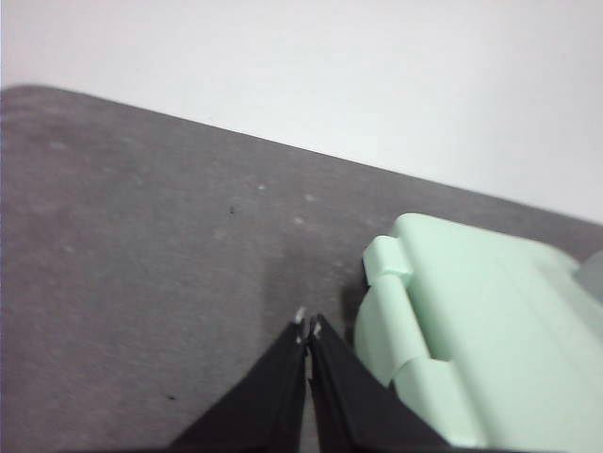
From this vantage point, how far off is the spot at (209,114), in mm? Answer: Depth: 689 millimeters.
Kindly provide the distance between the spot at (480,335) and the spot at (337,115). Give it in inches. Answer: About 20.7 inches, straight-line.
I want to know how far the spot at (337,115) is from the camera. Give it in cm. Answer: 69.9 centimeters from the camera.
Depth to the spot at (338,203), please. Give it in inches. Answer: It's 22.1 inches away.
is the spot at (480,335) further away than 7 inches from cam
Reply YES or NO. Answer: YES
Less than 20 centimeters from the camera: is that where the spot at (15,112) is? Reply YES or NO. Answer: NO
